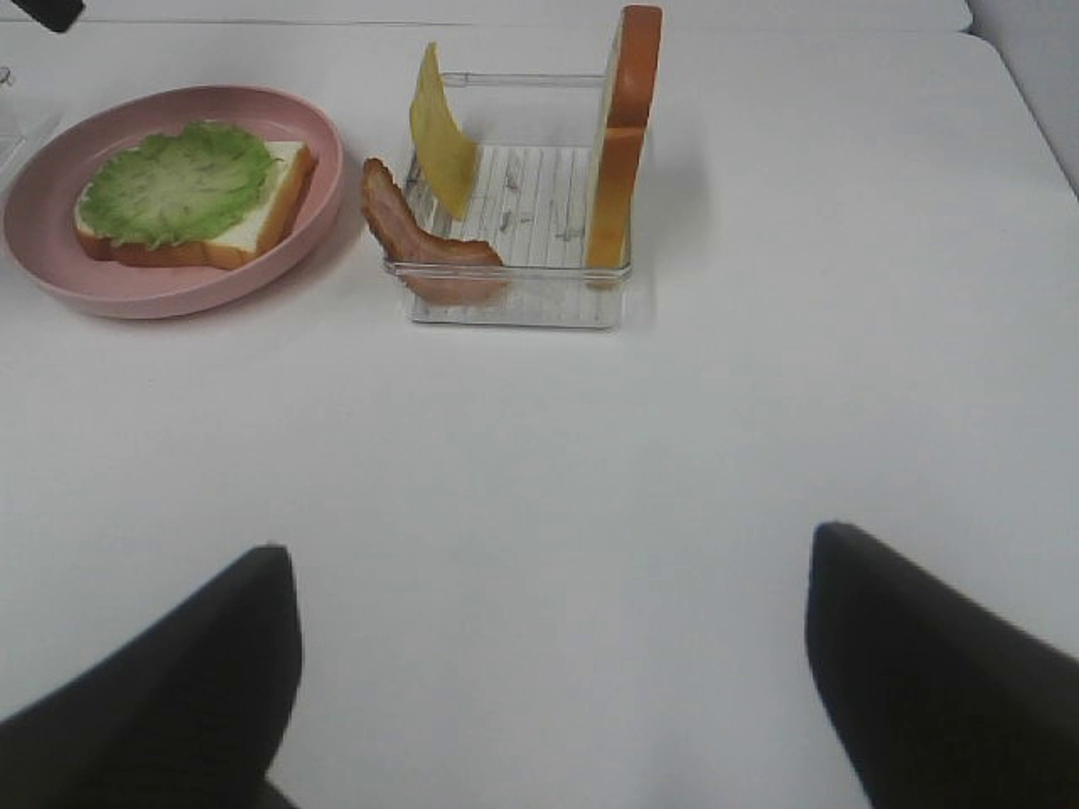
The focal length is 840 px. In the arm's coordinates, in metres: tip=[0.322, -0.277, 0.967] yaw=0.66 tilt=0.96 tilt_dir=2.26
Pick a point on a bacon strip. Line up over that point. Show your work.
Bacon strip: pixel (407, 243)
Going straight down, the gripper lands: below the picture
Error right in the picture ≈ -0.072 m
Error up in the picture ≈ 0.268 m
Picture right, in the arm's axes = (cos(yaw), sin(yaw)) = (cos(0.66), sin(0.66)) = (0.790, 0.613)
Picture up, in the arm's axes = (-sin(yaw), cos(yaw)) = (-0.613, 0.790)
Move = error right × picture right + error up × picture up = -0.072 × (0.790, 0.613) + 0.268 × (-0.613, 0.790) = (-0.221, 0.168) m
New position = tip + move = (0.322, -0.277) + (-0.221, 0.168) = (0.101, -0.109) m
Distance to move = √((-0.221)² + 0.168²) = 0.278 m
Lined up before moving (within 0.02 m)? 0.278 ≥ 0.02, so no
